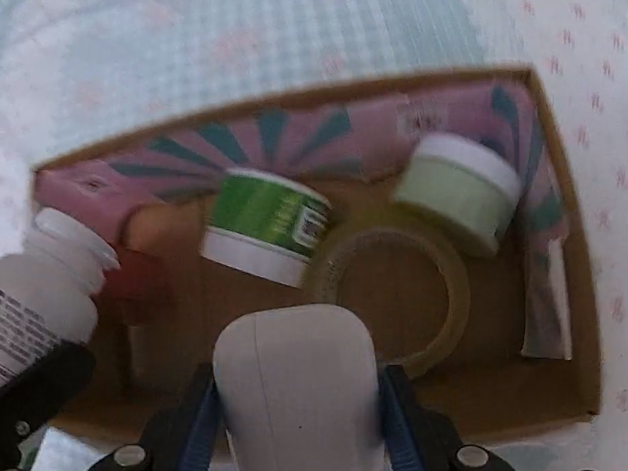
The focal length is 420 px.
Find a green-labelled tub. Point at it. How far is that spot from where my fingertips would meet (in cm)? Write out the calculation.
Where the fingertips would meet: pixel (302, 380), depth: about 12.9 cm
Green-labelled tub: pixel (266, 227), depth: about 21.7 cm
Forward = object depth - fingertip depth = 21.7 - 12.9 = 8.8 cm
Right of the fingertips: about -1.8 cm
Down from the fingertips: about -5.7 cm
Distance = sqrt(forward^2 + right^2 + down^2) = sqrt(8.8^2 + (-1.8)^2 + (-5.7)^2) = 10.6 cm
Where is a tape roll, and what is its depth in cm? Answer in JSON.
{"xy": [398, 291], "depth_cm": 24.5}
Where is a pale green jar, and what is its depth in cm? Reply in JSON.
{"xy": [459, 193], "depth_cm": 18.8}
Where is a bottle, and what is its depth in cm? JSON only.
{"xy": [25, 325], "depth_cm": 11.9}
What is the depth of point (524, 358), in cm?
20.9
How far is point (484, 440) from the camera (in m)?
0.139
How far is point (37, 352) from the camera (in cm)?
11.9
